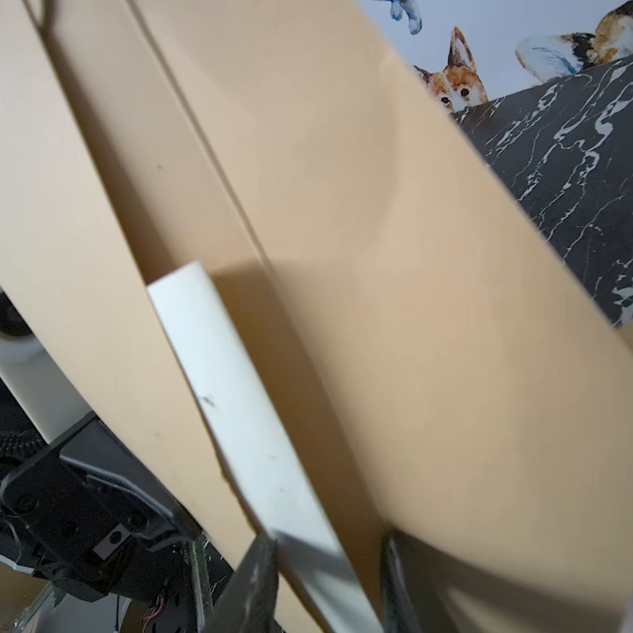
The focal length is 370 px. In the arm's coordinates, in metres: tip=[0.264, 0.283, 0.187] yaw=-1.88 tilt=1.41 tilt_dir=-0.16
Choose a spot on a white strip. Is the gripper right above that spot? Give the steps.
White strip: at (198, 344)
Going straight down, the gripper lands at: (331, 551)
Error right in the image ≈ 0.018 m, ignoring height (the point only appears left of the landing spot because of the viewpoint)
Error up in the image ≈ 0.011 m
Image right, in the arm's axes = (cos(yaw), sin(yaw)) = (cos(-1.88), sin(-1.88)) = (-0.304, -0.953)
Image up, in the arm's axes = (-sin(yaw), cos(yaw)) = (0.953, -0.304)
Move = error right · image right + error up · image up = 0.018 · (-0.304, -0.953) + 0.011 · (0.953, -0.304) = (0.005, -0.020) m
New position = tip + move = (0.264, 0.283) + (0.005, -0.020) = (0.269, 0.263) m
Distance to move = √(0.005² + (-0.020)²) = 0.021 m
Lined up (within 0.02 m)? 0.021 ≥ 0.02, so no
